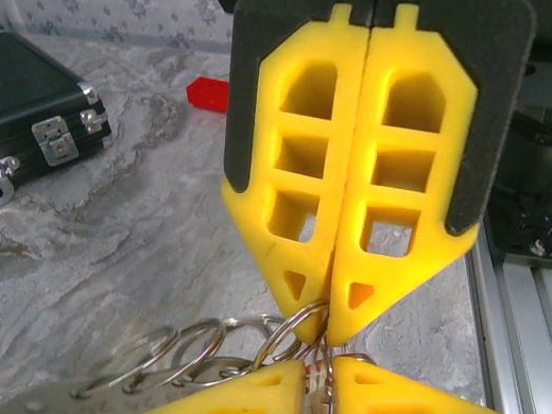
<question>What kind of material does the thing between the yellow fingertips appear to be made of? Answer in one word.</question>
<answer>Metal</answer>
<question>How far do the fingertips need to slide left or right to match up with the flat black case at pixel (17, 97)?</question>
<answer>left by 25.5 cm</answer>
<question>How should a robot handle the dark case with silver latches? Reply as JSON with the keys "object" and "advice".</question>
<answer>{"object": "dark case with silver latches", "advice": "Check that the latches are closed before lifting it, and keep it level while moving it."}</answer>
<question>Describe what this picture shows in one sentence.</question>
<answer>Yellow gripper fingers meet at a set of shiny, looped metal wire above a grey marbled surface, with a dark latched case and a red object nearby.</answer>
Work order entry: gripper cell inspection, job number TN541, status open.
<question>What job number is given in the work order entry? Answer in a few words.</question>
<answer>Job number TN541</answer>
